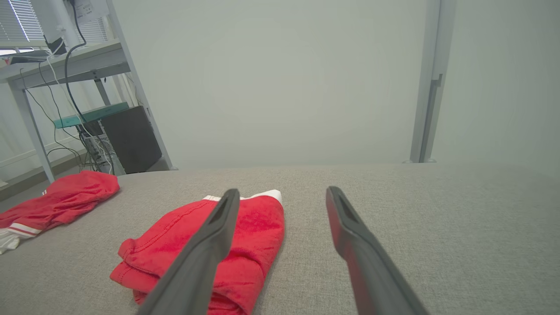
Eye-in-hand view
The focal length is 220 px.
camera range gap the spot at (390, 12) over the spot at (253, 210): 28.0 centimeters
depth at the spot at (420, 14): 53.6 centimeters
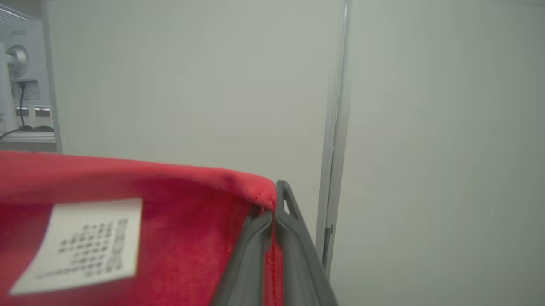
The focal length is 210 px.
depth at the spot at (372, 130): 64.5 centimeters
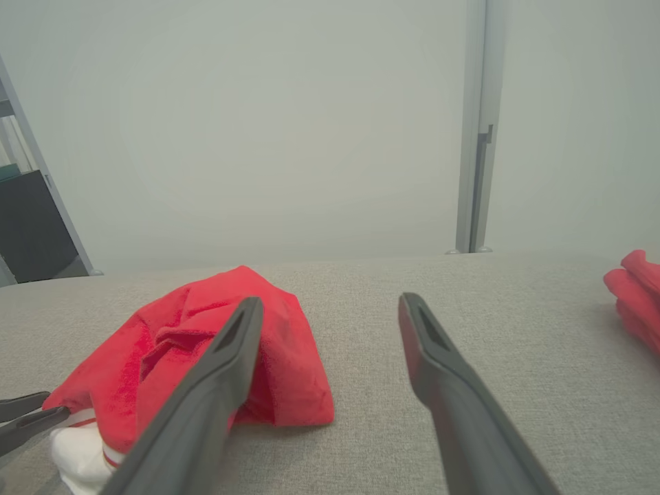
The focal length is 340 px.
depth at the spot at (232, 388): 7.7 centimeters
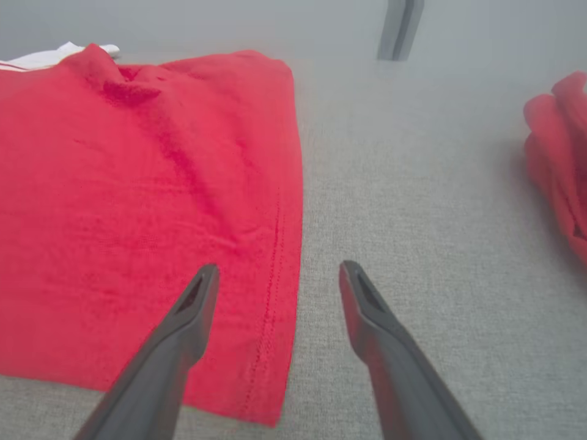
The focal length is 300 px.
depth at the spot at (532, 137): 23.1 centimeters
